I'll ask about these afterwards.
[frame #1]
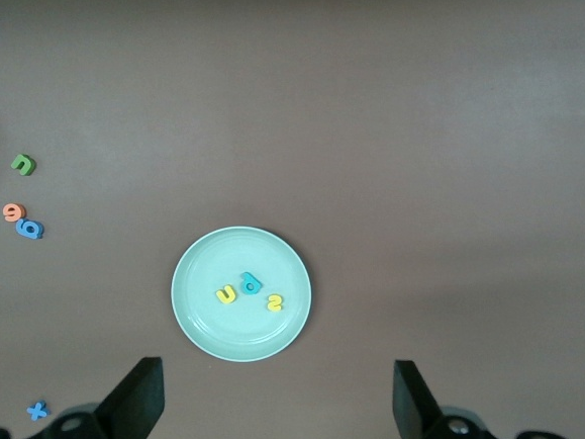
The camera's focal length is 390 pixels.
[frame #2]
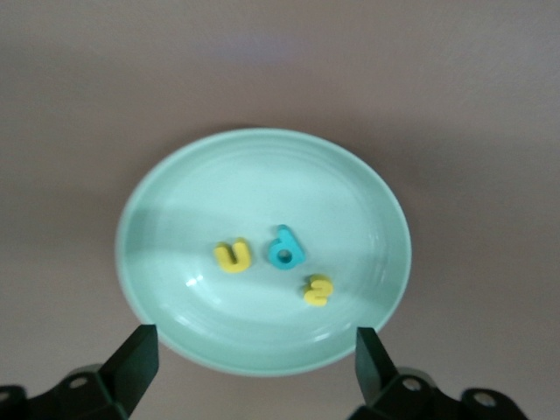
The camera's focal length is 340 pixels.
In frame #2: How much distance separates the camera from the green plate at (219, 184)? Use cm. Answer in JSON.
{"result_cm": 22.5}

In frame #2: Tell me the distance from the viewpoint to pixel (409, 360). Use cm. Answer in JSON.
{"result_cm": 31.0}

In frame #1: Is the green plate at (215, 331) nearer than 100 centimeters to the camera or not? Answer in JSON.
{"result": true}

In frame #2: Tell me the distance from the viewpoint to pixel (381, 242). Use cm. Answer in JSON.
{"result_cm": 24.0}

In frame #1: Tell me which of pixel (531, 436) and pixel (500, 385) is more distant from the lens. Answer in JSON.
{"result": "pixel (500, 385)"}

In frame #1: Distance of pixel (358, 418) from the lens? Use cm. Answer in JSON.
{"result_cm": 59.8}

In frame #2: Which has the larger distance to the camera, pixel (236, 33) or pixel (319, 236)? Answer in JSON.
{"result": "pixel (319, 236)"}

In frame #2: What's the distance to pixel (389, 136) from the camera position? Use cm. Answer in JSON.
{"result_cm": 22.3}

